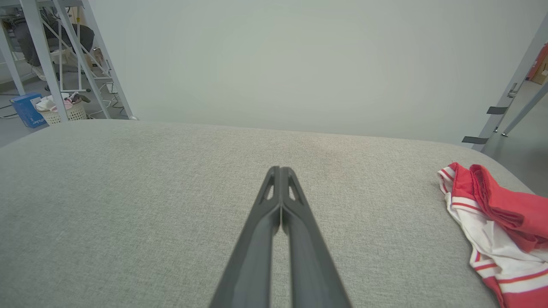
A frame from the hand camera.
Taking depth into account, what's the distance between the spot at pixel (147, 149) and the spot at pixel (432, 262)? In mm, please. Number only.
452

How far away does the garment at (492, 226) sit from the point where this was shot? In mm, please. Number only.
222

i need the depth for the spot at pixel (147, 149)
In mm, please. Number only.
389

